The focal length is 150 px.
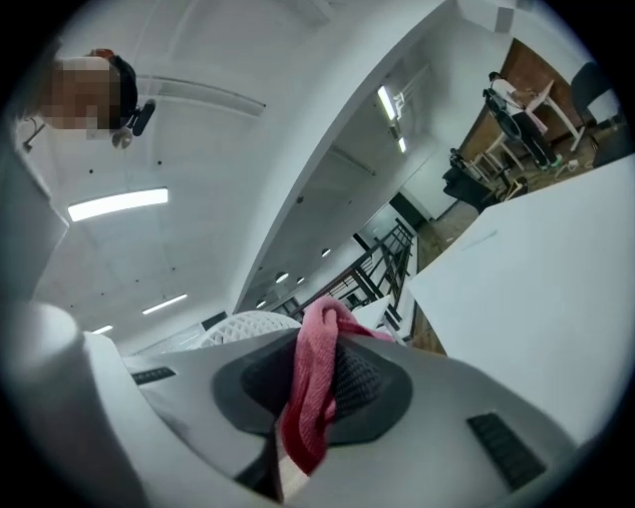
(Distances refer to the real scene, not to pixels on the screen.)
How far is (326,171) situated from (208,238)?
136.08 inches

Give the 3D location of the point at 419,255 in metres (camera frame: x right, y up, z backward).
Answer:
(2.623, -0.036, -3.446)

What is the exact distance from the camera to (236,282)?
11.494 feet

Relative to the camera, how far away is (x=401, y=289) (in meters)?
2.225

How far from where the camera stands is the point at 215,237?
130.07 inches

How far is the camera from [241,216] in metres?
2.532

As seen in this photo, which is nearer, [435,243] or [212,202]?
[212,202]

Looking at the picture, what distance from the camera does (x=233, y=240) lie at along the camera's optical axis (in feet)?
9.765

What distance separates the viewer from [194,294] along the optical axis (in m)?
3.853

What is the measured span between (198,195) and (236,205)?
744 millimetres

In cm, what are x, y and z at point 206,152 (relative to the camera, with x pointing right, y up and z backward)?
(-168.3, 152.4, -169.6)

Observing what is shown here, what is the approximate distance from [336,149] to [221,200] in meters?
2.947

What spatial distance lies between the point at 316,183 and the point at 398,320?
3693mm

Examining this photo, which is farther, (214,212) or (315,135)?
(214,212)

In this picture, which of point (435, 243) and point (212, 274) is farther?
point (212, 274)

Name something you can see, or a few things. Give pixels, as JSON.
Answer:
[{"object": "pink cloth", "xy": [311, 392]}]

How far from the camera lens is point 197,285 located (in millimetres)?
4028

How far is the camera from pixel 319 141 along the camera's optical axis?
131.5 cm
